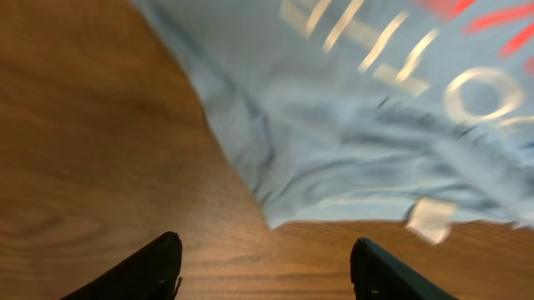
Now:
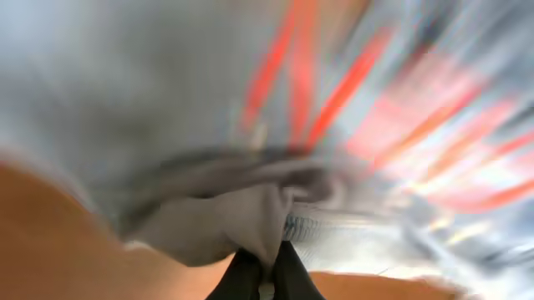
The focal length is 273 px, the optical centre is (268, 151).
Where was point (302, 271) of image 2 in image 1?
on the gripper
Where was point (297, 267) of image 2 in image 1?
on the gripper
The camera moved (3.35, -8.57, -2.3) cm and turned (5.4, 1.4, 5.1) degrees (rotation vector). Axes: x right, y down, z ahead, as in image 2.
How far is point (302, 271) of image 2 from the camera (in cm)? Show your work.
In image 1: it moves with the camera, so can't triangulate
Estimated depth: about 6.7 cm
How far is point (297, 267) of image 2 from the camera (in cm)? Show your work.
In image 1: it moves with the camera, so can't triangulate
Estimated depth: about 6.8 cm
